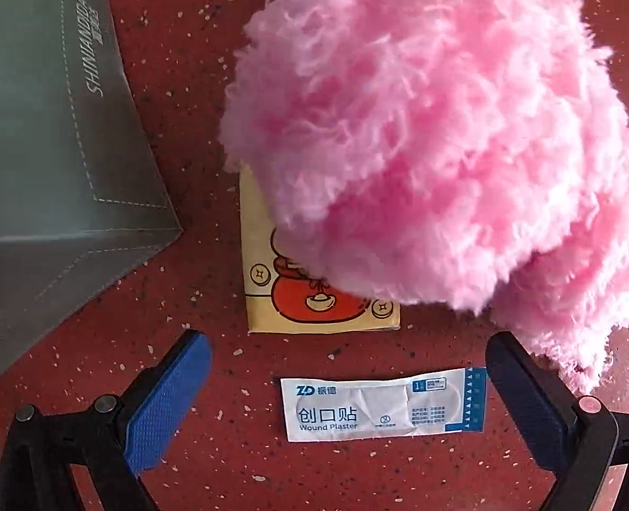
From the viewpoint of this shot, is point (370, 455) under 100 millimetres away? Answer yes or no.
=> no
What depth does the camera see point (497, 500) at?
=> 179 millimetres
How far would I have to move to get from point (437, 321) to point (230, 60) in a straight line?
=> 207 millimetres
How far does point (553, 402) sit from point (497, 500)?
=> 211 millimetres
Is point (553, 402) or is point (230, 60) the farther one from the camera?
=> point (230, 60)
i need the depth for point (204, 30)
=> 186 millimetres
